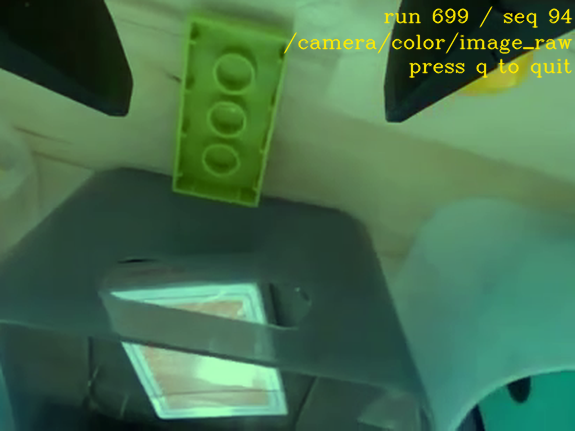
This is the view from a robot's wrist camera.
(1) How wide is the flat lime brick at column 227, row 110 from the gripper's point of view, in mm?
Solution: 32
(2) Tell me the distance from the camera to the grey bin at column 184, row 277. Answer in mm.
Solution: 136
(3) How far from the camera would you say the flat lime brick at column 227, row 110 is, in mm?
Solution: 155
